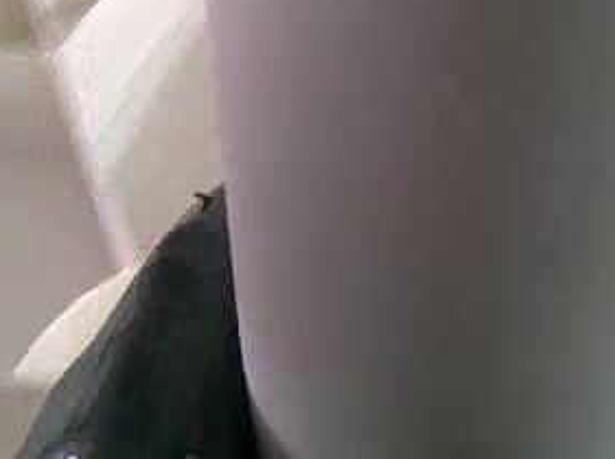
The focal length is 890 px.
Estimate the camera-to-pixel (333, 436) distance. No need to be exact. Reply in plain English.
In this image, the depth of pixel (333, 436) is roughly 6 cm.
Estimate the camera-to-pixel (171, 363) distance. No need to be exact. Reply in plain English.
In this image, the depth of pixel (171, 363) is roughly 6 cm.
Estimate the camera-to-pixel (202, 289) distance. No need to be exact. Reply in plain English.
In this image, the depth of pixel (202, 289) is roughly 7 cm.
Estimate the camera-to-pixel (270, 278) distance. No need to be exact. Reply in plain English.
In this image, the depth of pixel (270, 278) is roughly 6 cm.
